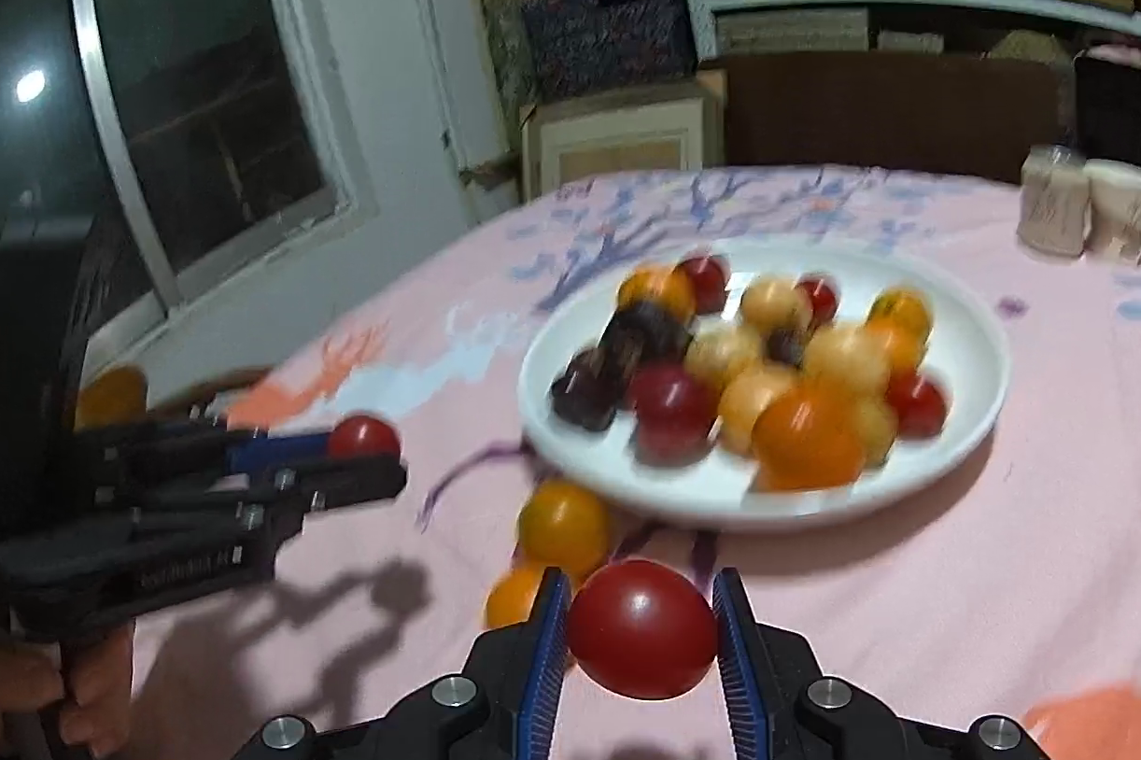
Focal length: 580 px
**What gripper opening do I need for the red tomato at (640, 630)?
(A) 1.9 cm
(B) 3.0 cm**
(B)

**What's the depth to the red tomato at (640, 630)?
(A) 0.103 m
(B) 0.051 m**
(A)

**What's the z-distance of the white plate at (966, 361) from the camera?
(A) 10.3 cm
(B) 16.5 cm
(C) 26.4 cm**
(C)

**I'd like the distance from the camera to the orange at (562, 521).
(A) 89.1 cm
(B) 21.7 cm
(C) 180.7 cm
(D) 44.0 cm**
(B)

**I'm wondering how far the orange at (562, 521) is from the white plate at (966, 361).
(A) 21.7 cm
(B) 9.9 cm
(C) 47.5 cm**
(A)

